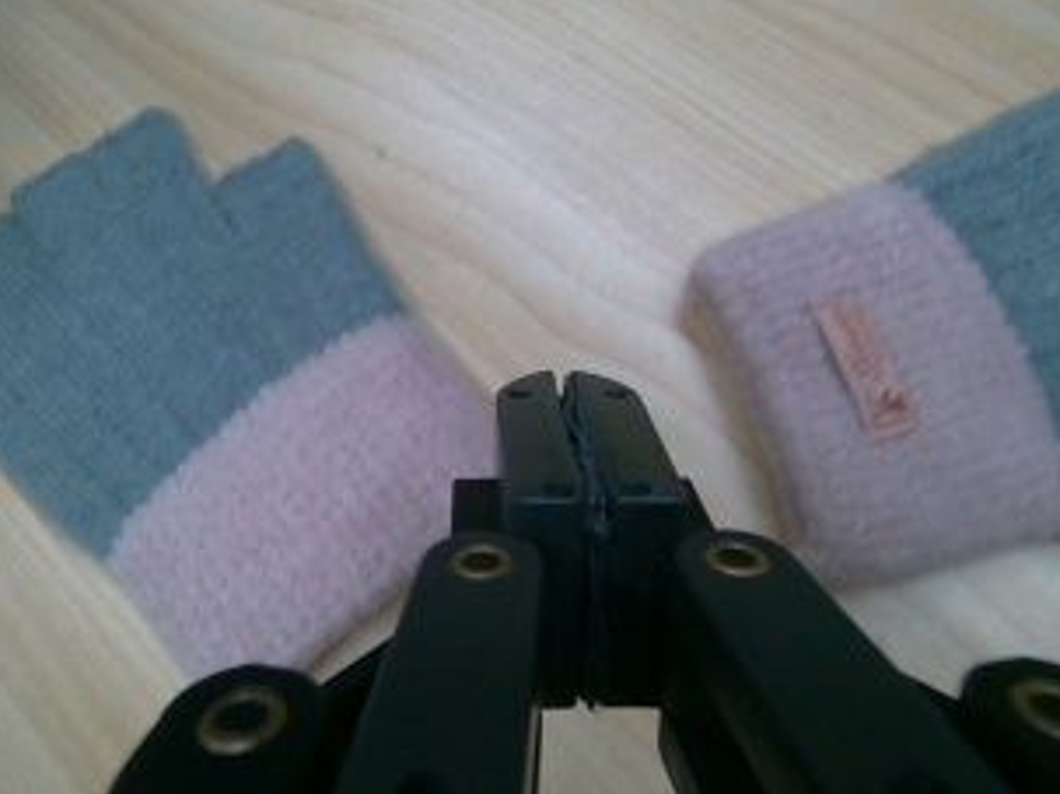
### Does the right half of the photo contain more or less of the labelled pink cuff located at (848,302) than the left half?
More.

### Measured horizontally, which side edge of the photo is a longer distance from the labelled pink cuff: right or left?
Left.

